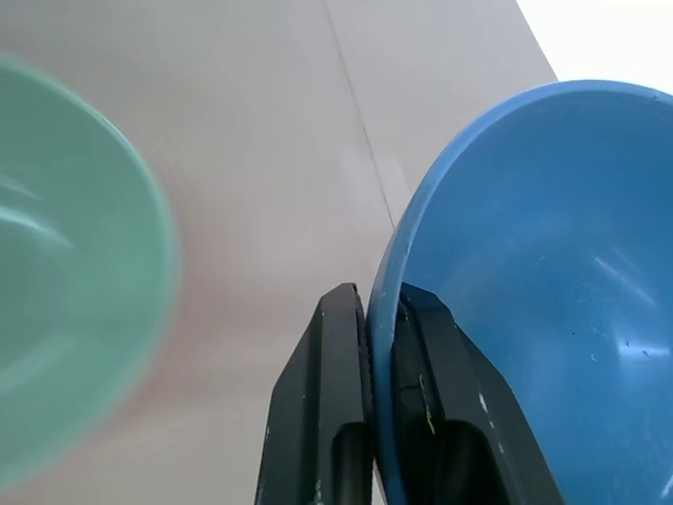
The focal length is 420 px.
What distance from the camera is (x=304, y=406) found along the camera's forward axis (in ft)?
0.202

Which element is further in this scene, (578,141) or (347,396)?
(578,141)

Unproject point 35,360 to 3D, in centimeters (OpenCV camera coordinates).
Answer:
(-11.5, 4.2, 15.9)

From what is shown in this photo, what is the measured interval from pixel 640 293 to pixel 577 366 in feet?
0.110

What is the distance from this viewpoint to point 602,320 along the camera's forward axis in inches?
5.34

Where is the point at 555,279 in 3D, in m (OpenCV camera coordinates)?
(0.072, 0.009, 0.131)

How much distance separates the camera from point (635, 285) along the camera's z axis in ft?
0.449

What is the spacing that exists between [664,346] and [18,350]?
234 mm

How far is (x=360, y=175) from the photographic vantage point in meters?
0.294

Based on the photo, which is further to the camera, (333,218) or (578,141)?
(333,218)

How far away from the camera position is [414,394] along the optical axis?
63 mm

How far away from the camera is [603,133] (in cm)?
10.9

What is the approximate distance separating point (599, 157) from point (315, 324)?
10.0 cm

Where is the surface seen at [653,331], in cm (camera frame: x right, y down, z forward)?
(10.8, 2.7, 13.7)

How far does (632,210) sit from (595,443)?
0.248ft

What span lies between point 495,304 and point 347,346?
0.074m

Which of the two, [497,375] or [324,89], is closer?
[497,375]

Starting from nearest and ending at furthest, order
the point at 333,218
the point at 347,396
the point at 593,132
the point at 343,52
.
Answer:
1. the point at 347,396
2. the point at 593,132
3. the point at 333,218
4. the point at 343,52

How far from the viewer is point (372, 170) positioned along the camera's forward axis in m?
0.301

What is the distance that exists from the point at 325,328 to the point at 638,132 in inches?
4.07

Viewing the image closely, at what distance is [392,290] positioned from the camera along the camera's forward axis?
7.3 cm

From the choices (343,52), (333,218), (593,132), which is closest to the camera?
(593,132)

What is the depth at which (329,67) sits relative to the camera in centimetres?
32.5
